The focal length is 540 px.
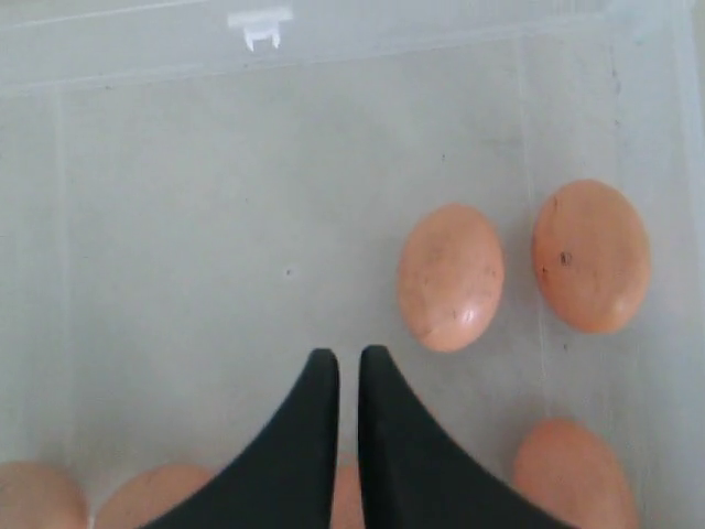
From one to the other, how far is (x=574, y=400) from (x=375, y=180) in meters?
0.134

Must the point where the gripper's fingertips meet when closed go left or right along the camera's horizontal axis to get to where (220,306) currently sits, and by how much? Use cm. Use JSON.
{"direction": "left", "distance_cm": 6.3}

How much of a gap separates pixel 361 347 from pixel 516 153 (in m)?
0.116

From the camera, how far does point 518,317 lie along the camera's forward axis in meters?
0.248

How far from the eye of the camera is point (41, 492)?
233 mm

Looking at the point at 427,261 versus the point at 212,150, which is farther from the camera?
the point at 212,150

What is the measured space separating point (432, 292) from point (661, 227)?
0.116 m

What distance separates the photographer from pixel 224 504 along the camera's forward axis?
0.065 meters

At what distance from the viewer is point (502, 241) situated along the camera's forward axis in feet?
0.821

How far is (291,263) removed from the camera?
0.262 m

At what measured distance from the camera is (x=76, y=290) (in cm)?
27.5

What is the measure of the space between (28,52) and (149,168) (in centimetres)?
9.0

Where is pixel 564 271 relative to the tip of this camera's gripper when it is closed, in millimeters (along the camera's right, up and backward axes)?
(83, 20, -90)

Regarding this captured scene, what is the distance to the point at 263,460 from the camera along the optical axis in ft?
0.247

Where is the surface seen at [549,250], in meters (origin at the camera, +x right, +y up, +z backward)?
(0.077, -0.004, -0.212)

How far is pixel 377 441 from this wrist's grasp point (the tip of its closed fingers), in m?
0.034

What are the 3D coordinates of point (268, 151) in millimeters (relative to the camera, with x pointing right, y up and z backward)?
(-41, 44, -269)

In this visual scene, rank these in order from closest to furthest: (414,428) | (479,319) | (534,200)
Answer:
(414,428) → (479,319) → (534,200)

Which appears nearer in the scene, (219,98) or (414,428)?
(414,428)

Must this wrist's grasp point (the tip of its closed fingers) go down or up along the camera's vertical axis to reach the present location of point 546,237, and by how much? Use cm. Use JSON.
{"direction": "up", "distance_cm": 3.3}

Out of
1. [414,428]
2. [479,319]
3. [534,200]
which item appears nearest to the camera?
[414,428]

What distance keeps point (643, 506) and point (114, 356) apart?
250 mm

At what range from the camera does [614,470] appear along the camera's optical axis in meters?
0.198

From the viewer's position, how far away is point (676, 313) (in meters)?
0.241

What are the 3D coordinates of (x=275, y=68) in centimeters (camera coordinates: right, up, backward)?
(-3.7, 8.5, -27.0)

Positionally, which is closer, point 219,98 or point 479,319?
point 479,319

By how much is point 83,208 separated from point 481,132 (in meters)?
0.202
